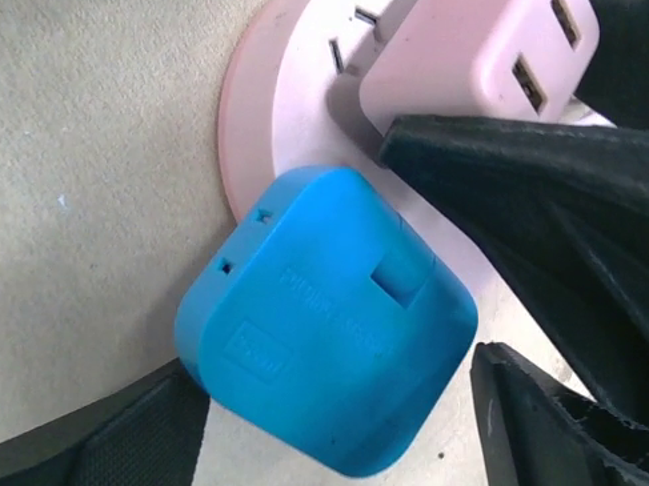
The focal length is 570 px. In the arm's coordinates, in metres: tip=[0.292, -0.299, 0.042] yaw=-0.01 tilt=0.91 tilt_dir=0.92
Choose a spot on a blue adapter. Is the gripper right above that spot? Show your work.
Blue adapter: pixel (327, 317)
Spot straight below the gripper: (349, 353)
Error right in the image: about -0.021 m
Error up in the image: about 0.017 m
Image right, in the arm's axes = (cos(yaw), sin(yaw)) = (cos(-0.01), sin(-0.01)) = (1.000, -0.010)
Image up, in the arm's axes = (-sin(yaw), cos(yaw)) = (0.010, 1.000)
Move = error right * image right + error up * image up = -0.021 * (1.000, -0.010) + 0.017 * (0.010, 1.000) = (-0.021, 0.017) m
New position = tip + move = (0.292, -0.299) + (-0.021, 0.017) = (0.271, -0.282) m
Length of the move = sqrt((-0.021)^2 + 0.017^2) = 0.027 m
Lined up (within 0.02 m)? 0.027 >= 0.02, so no
